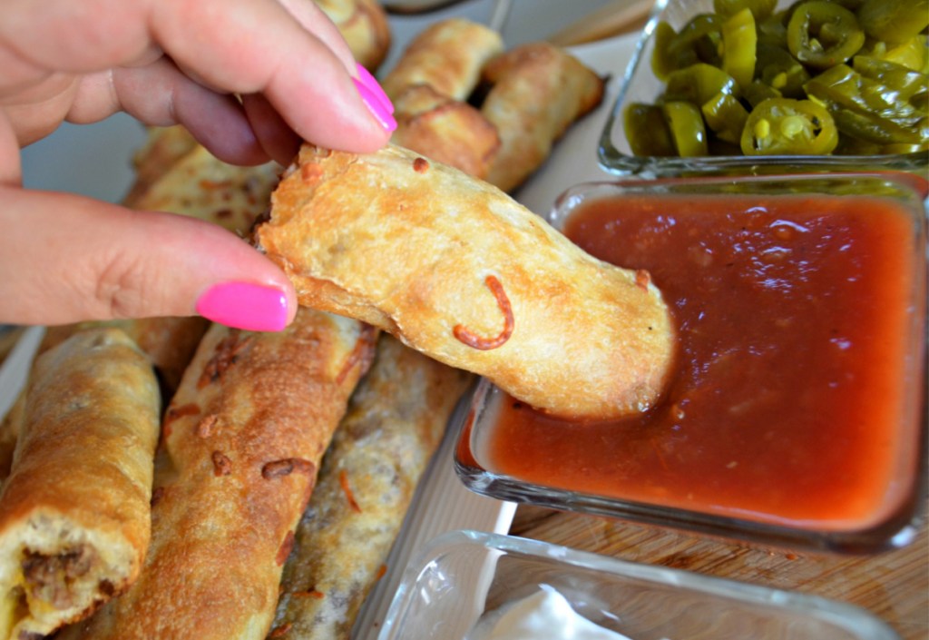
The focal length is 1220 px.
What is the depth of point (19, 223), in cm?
18.5
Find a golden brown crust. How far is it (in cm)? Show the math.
Location: (444, 271)
Edge pixels: (277, 190), (663, 372)
Span in the image = √((663 − 277)² + (372 − 190)²) = 427 px
True span ≈ 7.6 cm
Distance from the camera = focal length × true span ÷ span in the image = 1220 × 7.6 ÷ 427 = 21.7 cm
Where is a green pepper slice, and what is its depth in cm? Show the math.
Location: (788, 129)
Edge pixels: (742, 129), (836, 129)
Span in the image = 836 − 742 = 94 px
True span ≈ 2.0 cm
Distance from the camera = focal length × true span ÷ span in the image = 1220 × 2.0 ÷ 94 = 26.0 cm
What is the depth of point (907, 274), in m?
0.227
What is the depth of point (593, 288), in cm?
23.1
